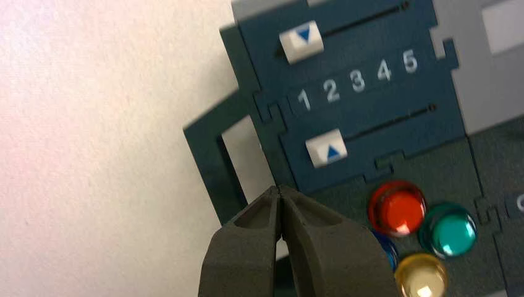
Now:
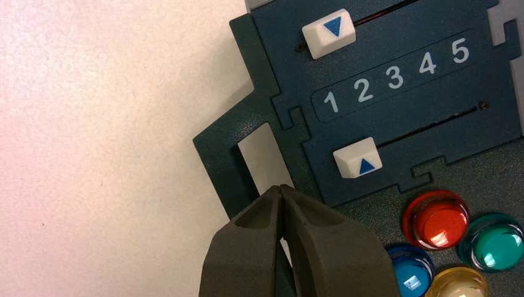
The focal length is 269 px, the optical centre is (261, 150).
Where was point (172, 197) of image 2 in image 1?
[157, 198]
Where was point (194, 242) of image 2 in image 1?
[176, 245]
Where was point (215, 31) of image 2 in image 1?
[206, 47]
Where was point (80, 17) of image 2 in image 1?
[84, 30]
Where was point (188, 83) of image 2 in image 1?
[178, 92]
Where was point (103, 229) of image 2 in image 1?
[87, 230]
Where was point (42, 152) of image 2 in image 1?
[35, 151]
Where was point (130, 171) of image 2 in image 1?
[118, 171]
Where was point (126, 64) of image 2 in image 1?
[123, 73]
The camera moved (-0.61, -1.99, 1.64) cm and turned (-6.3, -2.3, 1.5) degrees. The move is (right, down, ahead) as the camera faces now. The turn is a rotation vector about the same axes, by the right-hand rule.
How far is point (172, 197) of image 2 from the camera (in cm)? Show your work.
Match in image 1: (157, 198)
Lens distortion: small
Without the rotation = (157, 198) rotated by (6.3, 2.3, -1.5) degrees = (171, 170)
Parallax in y = 170 − 197 = -27 px
Pixels from centre = 170 − 150 = 20 px
Depth = (focal length × move down − pixels from centre × move ahead) ÷ parallax = (269 × (-1.99) − 20 × 1.64) ÷ (-27) = (-535.31 − 32.8) ÷ (-27) = -568.11 ÷ (-27) = 21.0 cm
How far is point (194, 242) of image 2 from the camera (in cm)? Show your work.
Match in image 1: (176, 245)
Lens distortion: small
Without the rotation = (176, 245) rotated by (6.3, 2.3, -1.5) degrees = (192, 214)
Parallax in y = 214 − 242 = -28 px
Pixels from centre = 214 − 150 = 64 px
Depth = (focal length × move down − pixels from centre × move ahead) ÷ parallax = (269 × (-1.99) − 64 × 1.64) ÷ (-28) = (-535.31 − 104.96) ÷ (-28) = -640.27 ÷ (-28) = 22.9 cm
